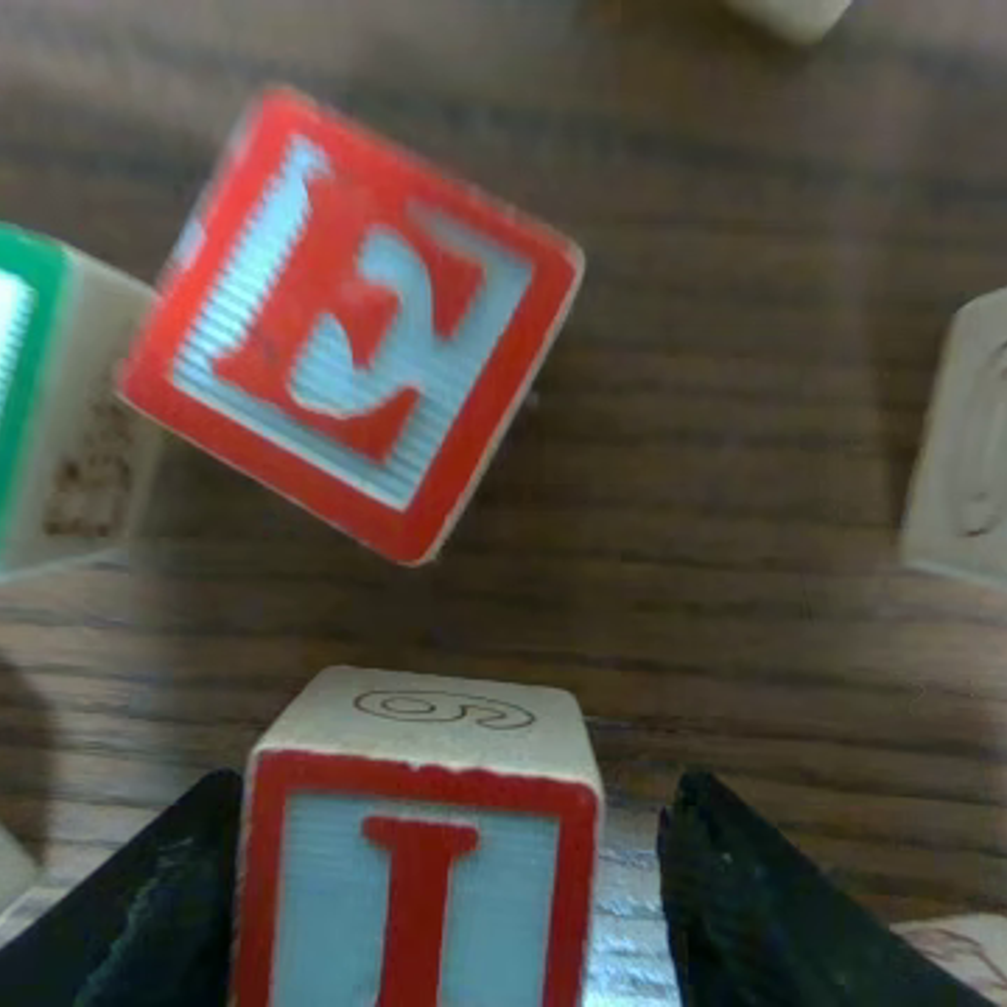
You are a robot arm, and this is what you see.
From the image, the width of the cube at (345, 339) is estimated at 3.0 cm.
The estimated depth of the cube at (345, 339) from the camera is 7.3 cm.
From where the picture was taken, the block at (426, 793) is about 7.4 cm away.
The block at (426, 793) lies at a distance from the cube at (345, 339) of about 3.7 cm.
